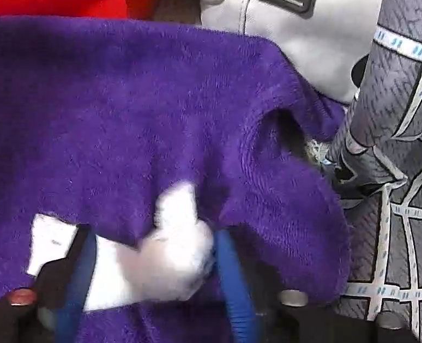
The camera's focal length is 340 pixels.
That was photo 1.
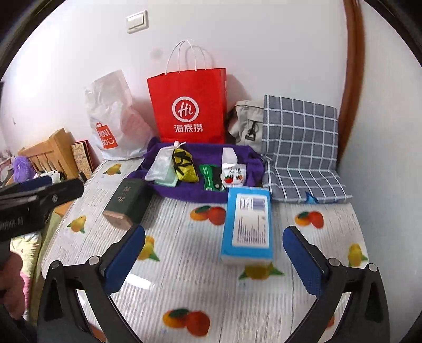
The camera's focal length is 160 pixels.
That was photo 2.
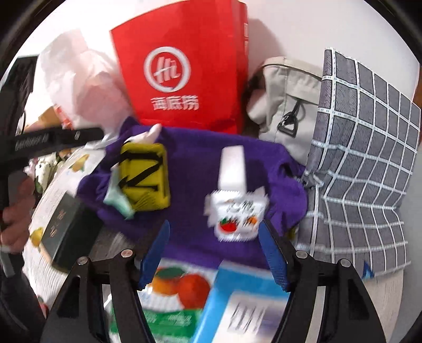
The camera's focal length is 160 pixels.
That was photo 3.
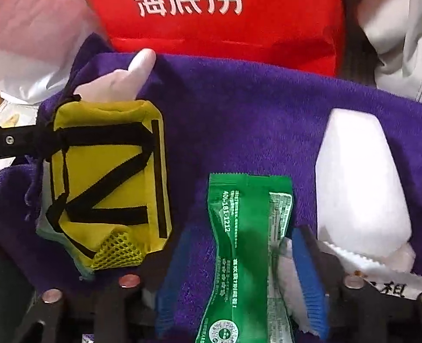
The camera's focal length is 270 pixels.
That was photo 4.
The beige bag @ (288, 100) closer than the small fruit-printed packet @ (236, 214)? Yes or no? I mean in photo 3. no
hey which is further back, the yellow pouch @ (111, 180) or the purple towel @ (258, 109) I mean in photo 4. I think the purple towel.
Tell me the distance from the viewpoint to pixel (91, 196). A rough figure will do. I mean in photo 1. That's 6in.
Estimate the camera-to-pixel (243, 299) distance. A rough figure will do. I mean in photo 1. Close to 3in.
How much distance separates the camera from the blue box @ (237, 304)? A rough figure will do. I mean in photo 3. The blue box @ (237, 304) sits about 4in away.
